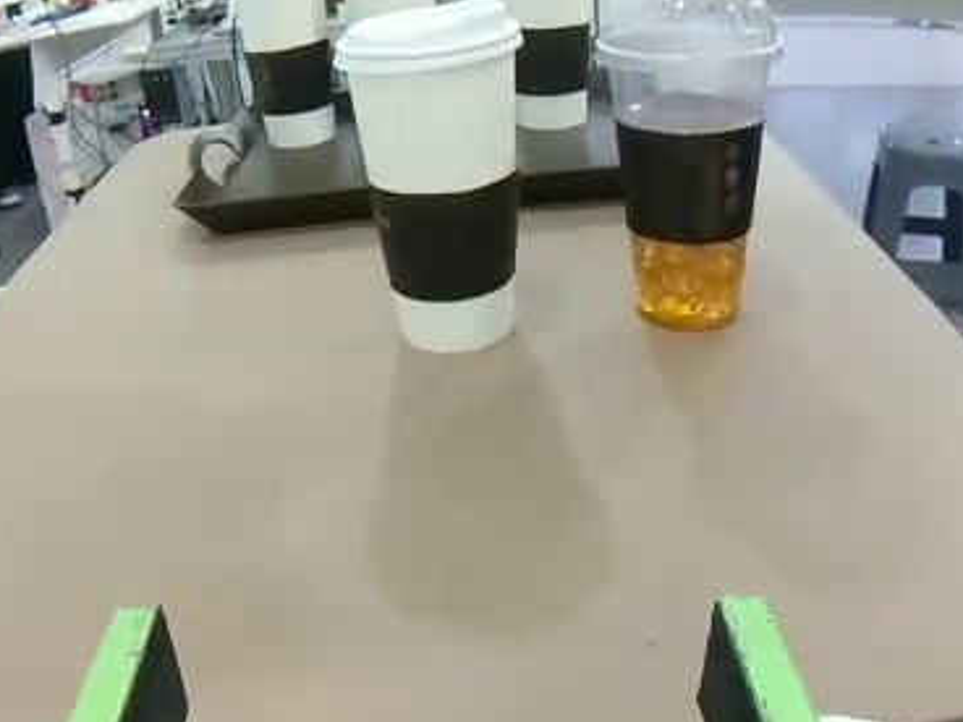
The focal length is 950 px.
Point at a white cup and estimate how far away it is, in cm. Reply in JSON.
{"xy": [433, 71], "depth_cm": 40.4}
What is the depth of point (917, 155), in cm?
209.9
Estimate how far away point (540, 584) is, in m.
0.337
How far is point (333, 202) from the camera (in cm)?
65.3
